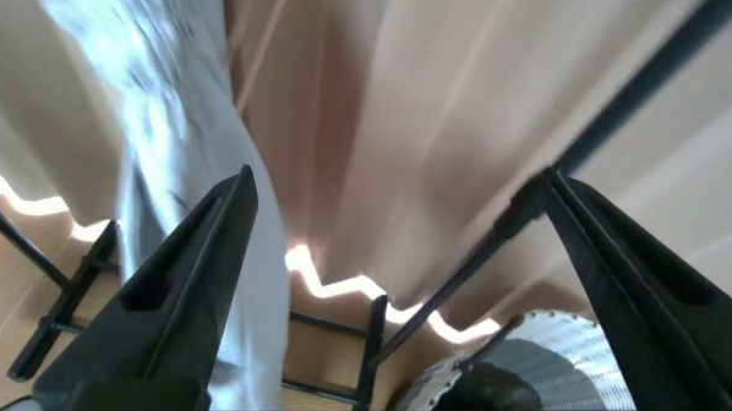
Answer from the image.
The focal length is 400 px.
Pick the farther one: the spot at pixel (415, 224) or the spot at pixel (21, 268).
The spot at pixel (21, 268).
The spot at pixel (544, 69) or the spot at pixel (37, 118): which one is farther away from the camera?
The spot at pixel (37, 118).
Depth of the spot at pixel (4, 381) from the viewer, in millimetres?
865 mm.
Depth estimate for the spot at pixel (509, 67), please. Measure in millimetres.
480 mm.
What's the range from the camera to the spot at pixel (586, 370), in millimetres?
786 mm.
